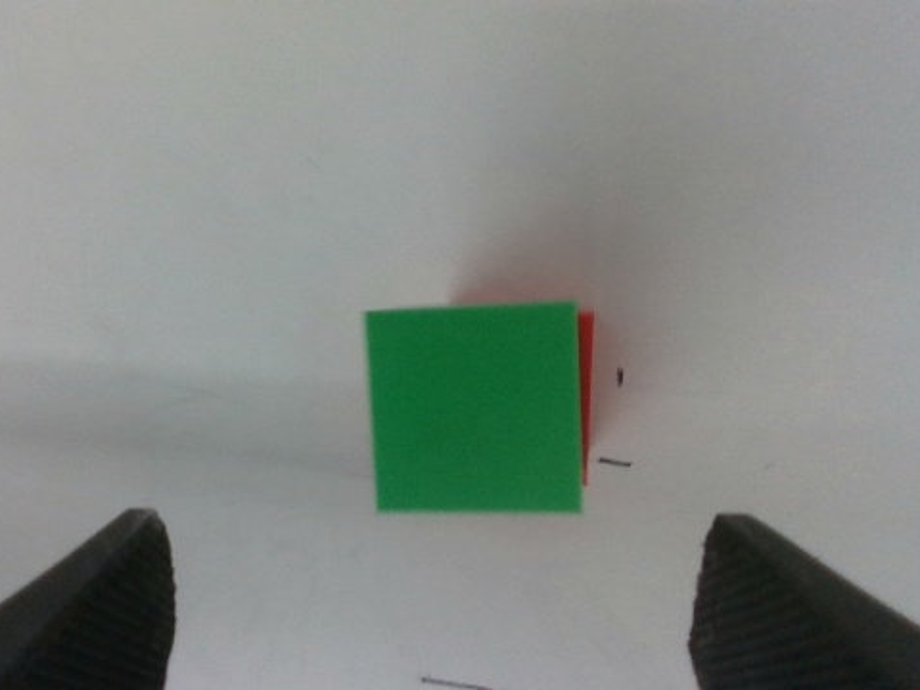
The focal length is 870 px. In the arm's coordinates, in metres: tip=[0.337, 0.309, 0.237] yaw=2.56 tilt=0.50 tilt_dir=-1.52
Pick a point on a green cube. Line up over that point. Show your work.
Green cube: pixel (476, 411)
Going straight down, the gripper lands at: (539, 487)
Error right in the image ≈ -0.016 m
Error up in the image ≈ 0.018 m
Image right, in the arm's axes = (cos(yaw), sin(yaw)) = (cos(2.56), sin(2.56)) = (-0.836, 0.549)
Image up, in the arm's axes = (-sin(yaw), cos(yaw)) = (-0.549, -0.836)
Move = error right × image right + error up × image up = -0.016 × (-0.836, 0.549) + 0.018 × (-0.549, -0.836) = (0.003, -0.024) m
Goal = tip + move = (0.337, 0.309) + (0.003, -0.024) = (0.340, 0.285) m
Length of the move = √(0.003² + (-0.024)²) = 0.024 m
Lined up to begin with (within 0.02 m)? 0.024 ≥ 0.02, so no
